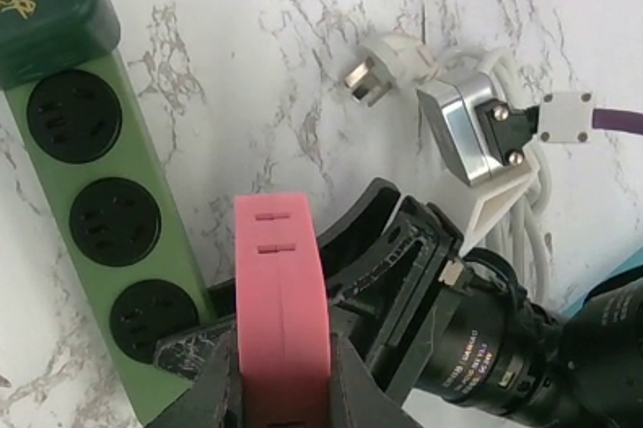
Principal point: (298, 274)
how far is the plug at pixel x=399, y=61 from the camera along each axis (x right, y down, z forward)? give three numbers in centimetres.
5.1, -10.9, 32.6
What are the camera-frame x, y, z coordinates of the light green socket strip, in centimetres? The axes are x right, y down, z forward.
-6.8, -4.7, 26.2
